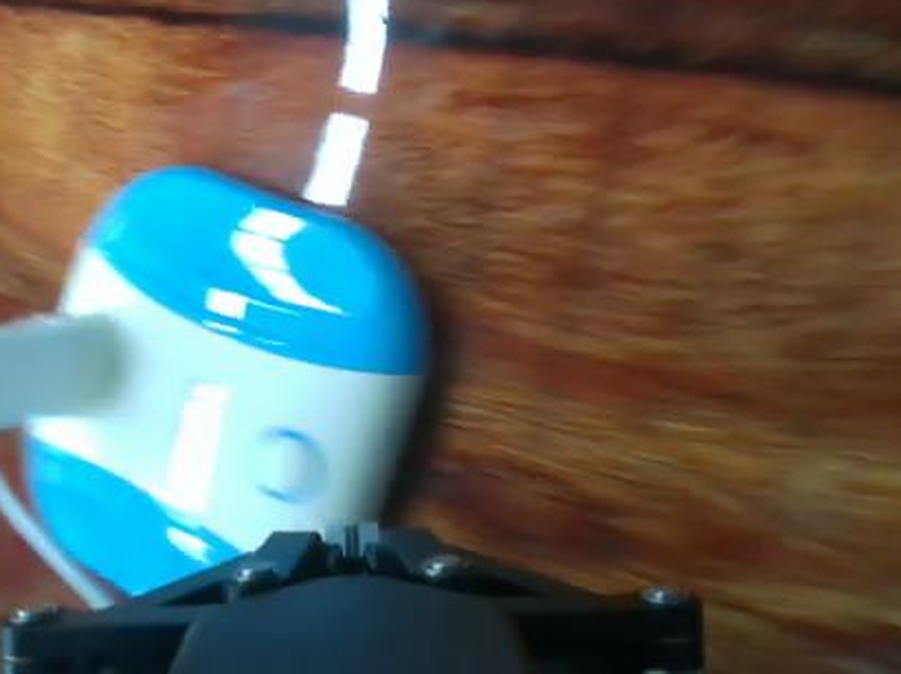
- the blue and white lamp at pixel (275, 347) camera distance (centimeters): 35.8
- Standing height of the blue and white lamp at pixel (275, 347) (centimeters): 3.6
